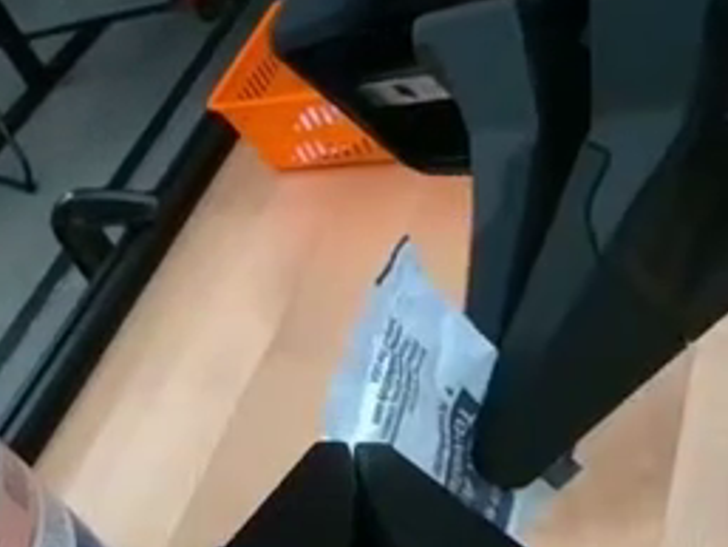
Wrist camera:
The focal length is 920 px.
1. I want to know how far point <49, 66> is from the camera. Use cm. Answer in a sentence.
The camera is separated from point <49, 66> by 284.7 cm.
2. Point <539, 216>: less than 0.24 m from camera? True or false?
True
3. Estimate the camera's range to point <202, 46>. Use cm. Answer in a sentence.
Point <202, 46> lies at roughly 255.9 cm from the camera.
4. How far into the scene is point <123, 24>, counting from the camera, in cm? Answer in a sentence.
The range from the camera to point <123, 24> is 290.8 cm.
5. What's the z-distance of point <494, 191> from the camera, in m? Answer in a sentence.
The camera is separated from point <494, 191> by 0.177 m.
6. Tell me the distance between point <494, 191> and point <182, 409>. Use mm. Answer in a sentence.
Taking depth into account, point <494, 191> and point <182, 409> are 280 mm apart.
